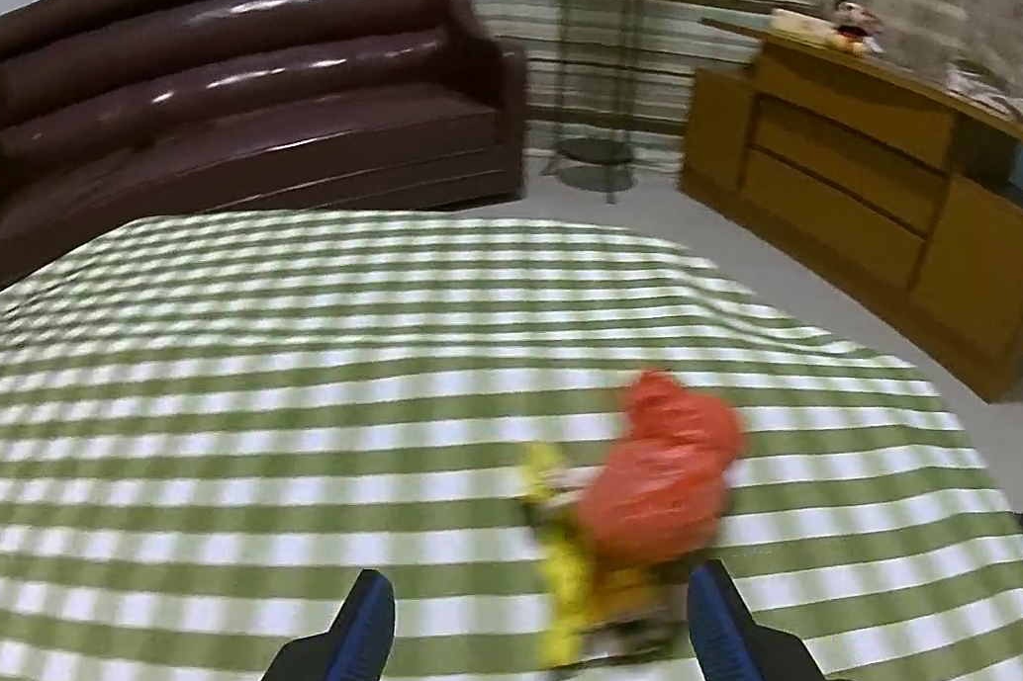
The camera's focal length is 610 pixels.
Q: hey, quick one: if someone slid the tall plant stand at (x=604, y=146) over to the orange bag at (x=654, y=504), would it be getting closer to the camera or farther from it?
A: Closer.
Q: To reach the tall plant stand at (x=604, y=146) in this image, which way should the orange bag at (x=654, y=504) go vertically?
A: Up.
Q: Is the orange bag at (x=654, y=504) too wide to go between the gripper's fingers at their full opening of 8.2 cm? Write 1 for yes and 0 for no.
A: 0
